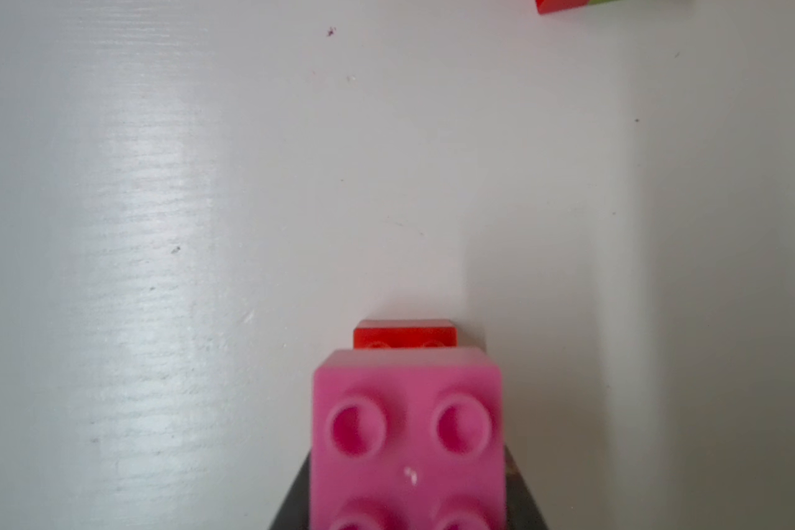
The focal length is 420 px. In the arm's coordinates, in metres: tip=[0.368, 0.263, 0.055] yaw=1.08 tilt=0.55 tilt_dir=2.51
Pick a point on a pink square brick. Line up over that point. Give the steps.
Pink square brick: pixel (408, 516)
Going straight down, the gripper lands at: (404, 476)
Error right in the image: about -0.002 m
Error up in the image: about 0.006 m (measured in the arm's xy plane; from this camera angle, the point appears below the landing spot)
Image right, in the arm's axes = (cos(yaw), sin(yaw)) = (cos(1.08), sin(1.08)) = (0.471, 0.882)
Image up, in the arm's axes = (-sin(yaw), cos(yaw)) = (-0.882, 0.471)
Move = error right * image right + error up * image up = -0.002 * (0.471, 0.882) + 0.006 * (-0.882, 0.471) = (-0.006, 0.001) m
Goal = tip + move = (0.368, 0.263) + (-0.006, 0.001) = (0.362, 0.264) m
Distance to move = sqrt((-0.006)^2 + 0.001^2) = 0.006 m
Lined up before moving (within 0.02 m)? 0.006 < 0.02, so yes
